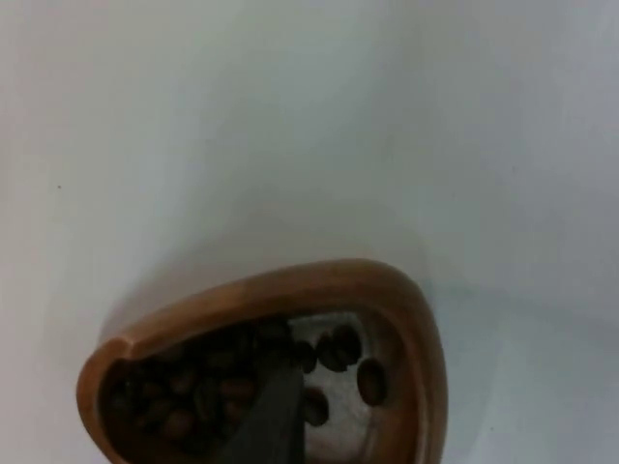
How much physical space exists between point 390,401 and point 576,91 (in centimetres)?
9.9

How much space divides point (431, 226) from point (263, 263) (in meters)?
0.05

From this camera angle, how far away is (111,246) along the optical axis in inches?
6.70

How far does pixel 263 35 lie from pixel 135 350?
0.298ft

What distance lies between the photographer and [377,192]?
16.6cm

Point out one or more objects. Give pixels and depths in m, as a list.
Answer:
- cup (387,291): 0.148 m

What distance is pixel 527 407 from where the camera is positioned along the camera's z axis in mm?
171

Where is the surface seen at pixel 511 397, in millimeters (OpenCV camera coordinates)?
(58, 43, 171)

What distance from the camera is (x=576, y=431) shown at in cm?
17.1

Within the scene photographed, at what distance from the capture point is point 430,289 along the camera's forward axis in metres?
0.17

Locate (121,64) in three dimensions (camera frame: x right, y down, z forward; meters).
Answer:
(-0.052, -0.051, 0.165)

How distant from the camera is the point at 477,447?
17.3cm

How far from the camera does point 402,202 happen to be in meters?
0.17

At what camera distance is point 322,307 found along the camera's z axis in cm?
15.3

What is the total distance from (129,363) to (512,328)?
0.351ft
